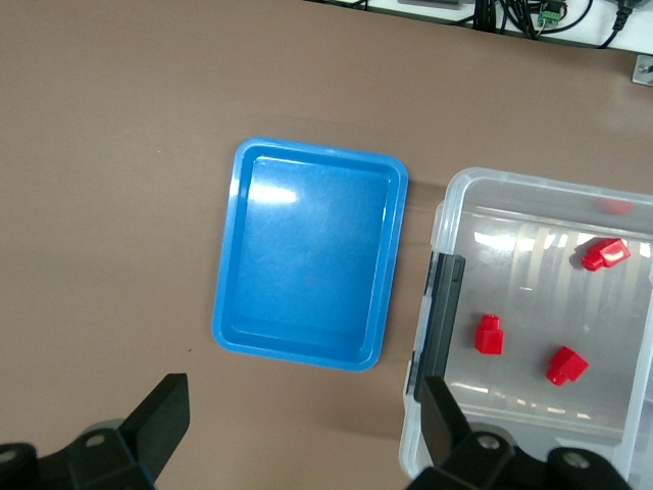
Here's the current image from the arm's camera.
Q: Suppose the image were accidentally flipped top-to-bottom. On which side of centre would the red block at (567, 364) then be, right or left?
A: right
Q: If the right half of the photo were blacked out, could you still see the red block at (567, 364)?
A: no
